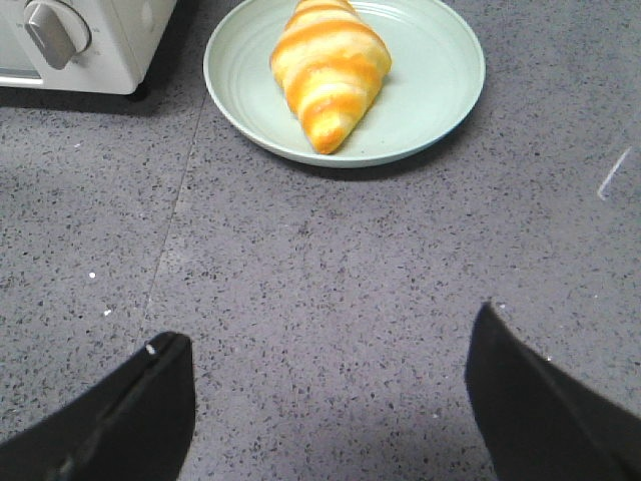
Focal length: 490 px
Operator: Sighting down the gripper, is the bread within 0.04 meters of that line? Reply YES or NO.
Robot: NO
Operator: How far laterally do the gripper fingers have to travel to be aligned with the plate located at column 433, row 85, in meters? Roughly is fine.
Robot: right by 0.08
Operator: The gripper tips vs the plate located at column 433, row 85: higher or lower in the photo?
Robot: lower
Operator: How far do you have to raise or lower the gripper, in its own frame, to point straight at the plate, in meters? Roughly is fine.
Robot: up by 0.04
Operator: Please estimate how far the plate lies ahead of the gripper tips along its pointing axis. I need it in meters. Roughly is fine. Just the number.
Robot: 0.28
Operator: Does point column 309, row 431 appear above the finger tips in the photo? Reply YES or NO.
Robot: NO
